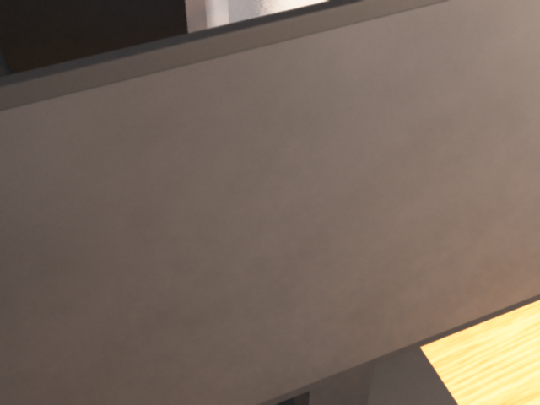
Operator: Please tell me the depth of the surface at (434, 91) as seen from the camera. Round it.
Robot: ~36 cm
Operator: Which object has the greater depth, the surface at (209, 49) or the surface at (105, 372)?
Robot: the surface at (105, 372)
Operator: Which of the two, the surface at (256, 202) or the surface at (515, 294), is further from the camera?
Robot: the surface at (515, 294)
Operator: Please determine whether the surface at (418, 349) is closer to the camera than the surface at (62, 234).
Robot: no
Operator: Estimate the distance that separates the surface at (418, 349) and the surface at (256, 202). Round it.
Robot: ~37 cm
Operator: Measure how far the surface at (105, 372) and the surface at (515, 294) are from each other. Round it.
Robot: ~31 cm
